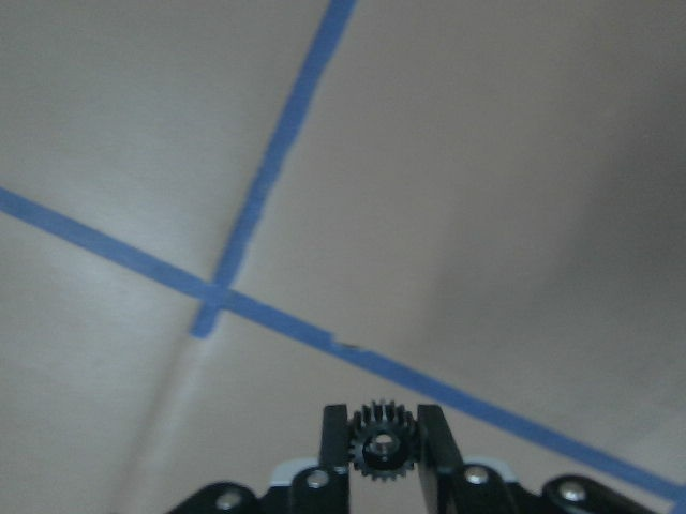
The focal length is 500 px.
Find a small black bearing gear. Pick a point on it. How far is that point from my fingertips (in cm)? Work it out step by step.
Where the fingertips would meet: at (381, 436), depth ≈ 16.0 cm
Small black bearing gear: at (384, 439), depth ≈ 14.1 cm
Ahead = object depth - fingertip depth = 14.1 - 16.0 = -1.9 cm
Right of the fingertips ≈ -0.1 cm
Down from the fingertips ≈ -0.6 cm
Total distance = sqrt(ahead^2 + right^2 + down^2) = sqrt((-1.9)^2 + (-0.1)^2 + (-0.6)^2) = 2.0 cm
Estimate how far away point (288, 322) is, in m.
0.224
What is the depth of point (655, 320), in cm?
22.5
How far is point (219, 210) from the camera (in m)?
0.215
